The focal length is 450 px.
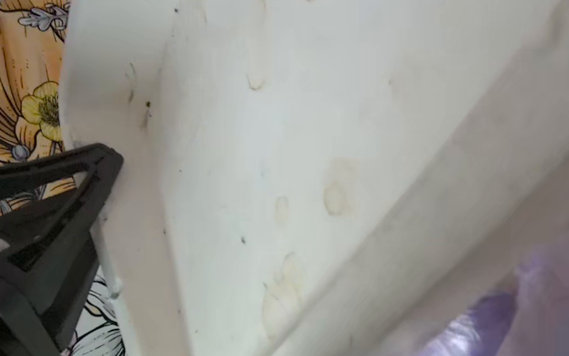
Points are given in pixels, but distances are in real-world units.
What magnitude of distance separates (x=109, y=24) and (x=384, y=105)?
0.579 ft

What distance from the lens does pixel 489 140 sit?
6.3 cm

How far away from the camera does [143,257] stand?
0.213 meters

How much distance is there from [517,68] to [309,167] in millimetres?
64

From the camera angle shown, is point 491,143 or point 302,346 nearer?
point 491,143

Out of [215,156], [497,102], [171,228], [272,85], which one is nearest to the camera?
[497,102]

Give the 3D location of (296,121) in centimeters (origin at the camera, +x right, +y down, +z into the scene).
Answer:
(0.4, -1.3, 12.2)

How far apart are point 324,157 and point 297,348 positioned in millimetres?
42

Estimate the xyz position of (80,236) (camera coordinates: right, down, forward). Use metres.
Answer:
(-0.083, 0.024, 0.210)

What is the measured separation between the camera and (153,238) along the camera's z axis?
22.0 centimetres

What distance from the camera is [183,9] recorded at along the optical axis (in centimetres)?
22.2

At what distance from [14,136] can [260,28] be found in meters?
0.465

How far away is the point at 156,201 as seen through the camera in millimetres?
234

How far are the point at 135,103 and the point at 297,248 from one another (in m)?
0.168

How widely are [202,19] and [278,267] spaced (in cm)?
11.3

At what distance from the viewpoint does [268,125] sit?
13.8cm

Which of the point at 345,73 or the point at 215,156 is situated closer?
the point at 345,73

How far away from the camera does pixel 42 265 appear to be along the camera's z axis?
0.192 metres

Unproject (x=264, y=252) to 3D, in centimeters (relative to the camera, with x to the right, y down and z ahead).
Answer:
(-0.5, 2.1, 13.8)

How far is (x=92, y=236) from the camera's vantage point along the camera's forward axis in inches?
8.91

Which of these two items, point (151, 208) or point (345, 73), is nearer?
point (345, 73)

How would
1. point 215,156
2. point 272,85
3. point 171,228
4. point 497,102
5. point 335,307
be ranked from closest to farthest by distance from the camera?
point 497,102 < point 335,307 < point 272,85 < point 215,156 < point 171,228

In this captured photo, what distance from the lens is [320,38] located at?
0.370ft
